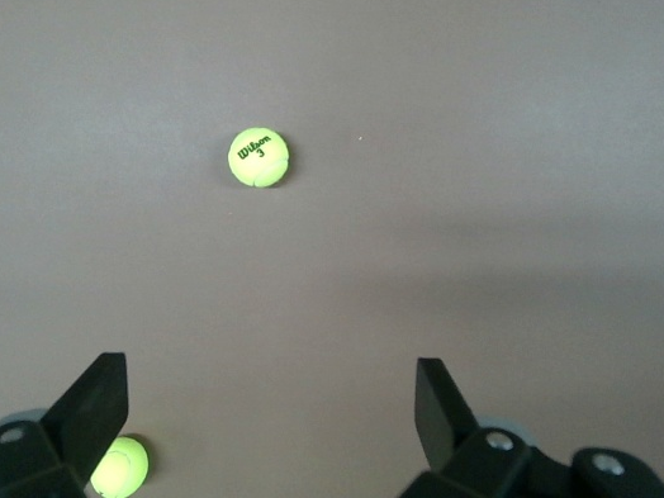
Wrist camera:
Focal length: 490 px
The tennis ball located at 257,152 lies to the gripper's left.
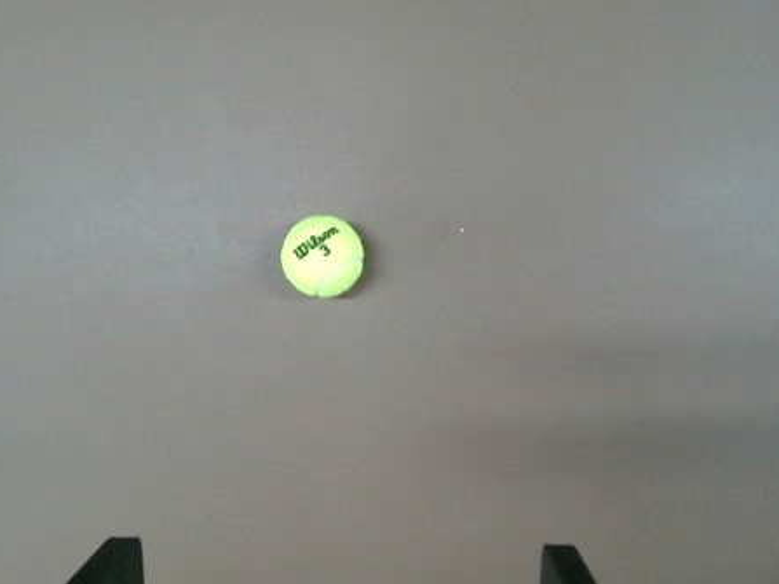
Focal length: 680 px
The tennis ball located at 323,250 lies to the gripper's left.
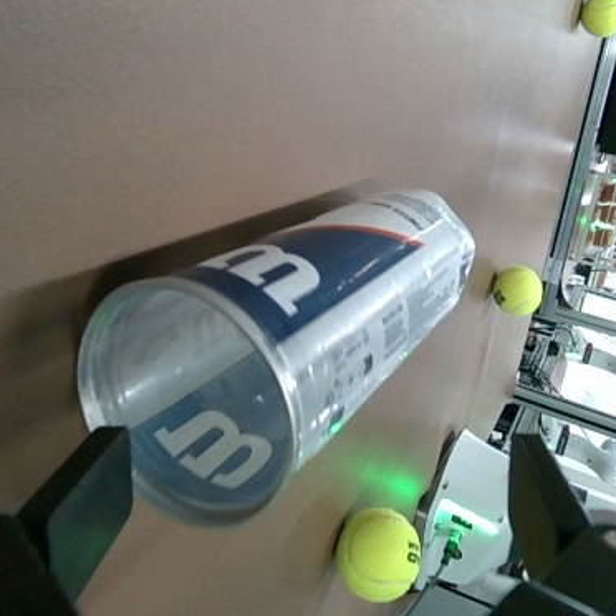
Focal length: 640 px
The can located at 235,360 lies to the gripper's left.
